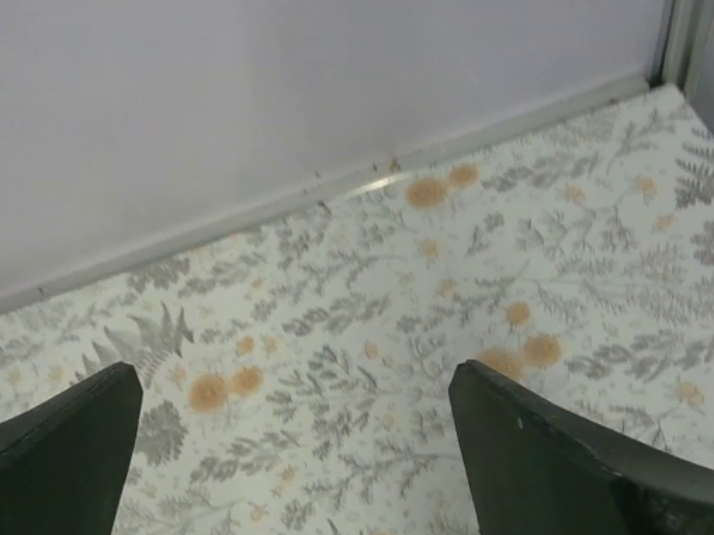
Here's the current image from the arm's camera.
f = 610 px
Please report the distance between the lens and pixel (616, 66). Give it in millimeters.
641 millimeters

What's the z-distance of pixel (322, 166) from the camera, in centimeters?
66 centimeters

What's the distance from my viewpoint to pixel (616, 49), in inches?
25 inches

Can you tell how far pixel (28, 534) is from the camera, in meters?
0.08 meters

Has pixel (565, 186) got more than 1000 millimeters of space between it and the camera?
nope

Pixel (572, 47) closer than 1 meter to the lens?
yep

